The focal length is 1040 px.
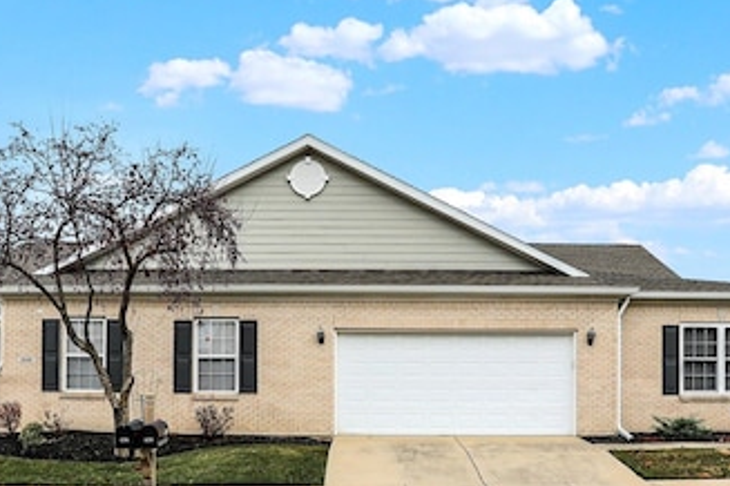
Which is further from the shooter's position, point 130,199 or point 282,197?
point 282,197

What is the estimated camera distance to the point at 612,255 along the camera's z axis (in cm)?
2921

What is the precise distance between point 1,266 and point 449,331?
8.16 m

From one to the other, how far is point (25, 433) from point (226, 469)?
4.79 metres

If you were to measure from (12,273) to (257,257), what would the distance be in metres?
4.88

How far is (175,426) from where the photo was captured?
1962cm

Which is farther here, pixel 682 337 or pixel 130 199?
pixel 682 337

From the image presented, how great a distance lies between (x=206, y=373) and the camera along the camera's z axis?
1979 centimetres

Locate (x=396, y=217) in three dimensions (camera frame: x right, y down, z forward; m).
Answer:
(0.65, -0.53, 21.84)

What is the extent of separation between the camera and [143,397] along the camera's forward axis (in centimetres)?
1949

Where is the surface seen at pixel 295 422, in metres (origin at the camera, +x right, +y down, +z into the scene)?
(-1.30, 3.39, 19.45)

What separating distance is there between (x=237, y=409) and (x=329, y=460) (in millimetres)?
3414

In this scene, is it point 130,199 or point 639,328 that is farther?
point 639,328

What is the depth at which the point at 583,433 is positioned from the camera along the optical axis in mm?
19463

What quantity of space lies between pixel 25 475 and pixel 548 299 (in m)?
10.0

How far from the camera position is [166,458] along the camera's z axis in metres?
17.0

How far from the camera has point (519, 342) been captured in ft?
65.4

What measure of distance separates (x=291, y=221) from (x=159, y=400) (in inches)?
185

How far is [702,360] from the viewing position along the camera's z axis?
20.5 metres

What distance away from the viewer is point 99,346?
19857 millimetres

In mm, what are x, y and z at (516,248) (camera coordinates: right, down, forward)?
(3105, 124, 21378)
